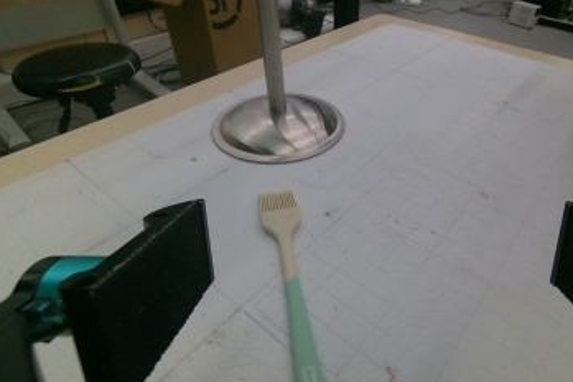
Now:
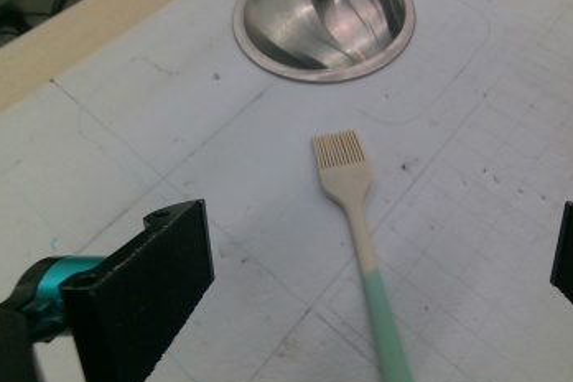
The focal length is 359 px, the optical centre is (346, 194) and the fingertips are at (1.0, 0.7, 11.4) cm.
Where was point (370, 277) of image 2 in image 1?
[291, 283]
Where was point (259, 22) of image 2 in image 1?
[230, 128]
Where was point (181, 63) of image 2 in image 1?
[169, 151]
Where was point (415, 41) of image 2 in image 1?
[343, 140]
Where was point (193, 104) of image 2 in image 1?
[172, 175]
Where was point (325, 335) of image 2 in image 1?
[249, 327]
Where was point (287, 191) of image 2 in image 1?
[234, 229]
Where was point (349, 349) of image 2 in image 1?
[268, 338]
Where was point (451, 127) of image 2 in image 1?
[365, 190]
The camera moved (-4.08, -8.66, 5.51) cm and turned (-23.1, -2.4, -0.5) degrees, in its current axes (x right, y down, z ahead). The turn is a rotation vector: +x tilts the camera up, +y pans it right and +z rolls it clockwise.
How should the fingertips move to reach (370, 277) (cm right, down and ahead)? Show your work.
In image 1: (291, 283)
Lens distortion: small
With the camera's turn undone = (291, 283) rotated by (23.1, 2.4, 0.5) degrees = (307, 135)
Shift in y = 135 - 277 = -142 px
Pixels from centre = 135 - 194 = -59 px
Depth = (focal length · move down - pixels from centre · move ahead) / shift = (359 · (-8.66) - (-59) · 5.51) / (-142) = (-3108.94 - (-325.09)) / (-142) = -2783.85 / (-142) = 19.6 cm
Right of the camera = (x - centre x) · depth / focal length = (370 - 346) · 19.6 / 359 = 1.3 cm
Down from the camera = (y - centre y) · depth / focal length = (277 - 194) · 19.6 / 359 = 4.5 cm
Offset = (right, down, depth) - fingertips = (1.3, 4.5, 19.6) - (1.0, 0.7, 11.4) = (0.3, 3.8, 8.2) cm
Would the fingertips close on that exact spot? no
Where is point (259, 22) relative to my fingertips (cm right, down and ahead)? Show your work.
In image 1: (230, 128)
Lens distortion: small
With the camera's turn undone = (230, 128) rotated by (23.1, 2.4, 0.5) degrees = (229, -43)
Shift in y = -43 - 22 = -65 px
Pixels from centre = -43 - 194 = -237 px
Depth = (focal length · move down - pixels from centre · move ahead) / shift = (359 · (-8.66) - (-237) · 5.51) / (-65) = (-3108.94 - (-1305.87)) / (-65) = -1803.07 / (-65) = 27.7 cm
Right of the camera ≈ -6.8 cm
Down from the camera ≈ -13.4 cm
Offset = (right, down, depth) - fingertips = (-6.8, -13.4, 27.7) - (1.0, 0.7, 11.4) = (-7.8, -14.1, 16.3) cm
Would the fingertips close on that exact spot? no
